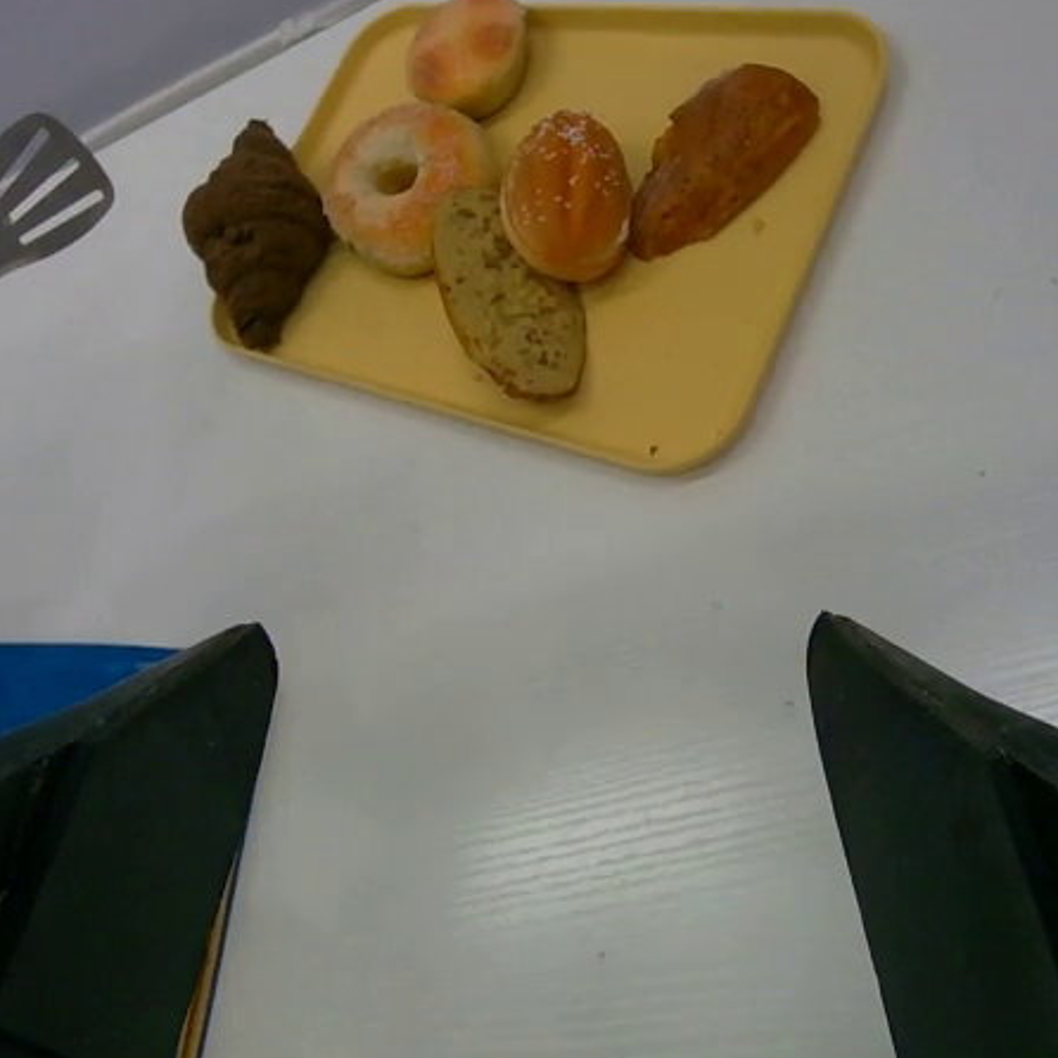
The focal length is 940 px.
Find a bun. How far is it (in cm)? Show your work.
Location: (570, 193)
Edges: (566, 112), (566, 281)
Apparent span = 281 − 112 = 169 px
True span ≈ 6.9 cm
Depth = focal length × true span / apparent span = 940 × 6.9 / 169 = 38.4 cm
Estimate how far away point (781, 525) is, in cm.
33.9
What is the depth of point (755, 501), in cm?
34.7
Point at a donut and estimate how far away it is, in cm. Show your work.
Location: (411, 153)
Edges: (356, 249), (456, 113)
Apparent span = √((456 − 356)² + (249 − 113)²) = 169 px
True span ≈ 7.8 cm
Depth = focal length × true span / apparent span = 940 × 7.8 / 169 = 43.4 cm
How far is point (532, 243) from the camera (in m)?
0.378
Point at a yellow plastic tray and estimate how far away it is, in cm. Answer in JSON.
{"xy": [686, 326], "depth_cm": 38.2}
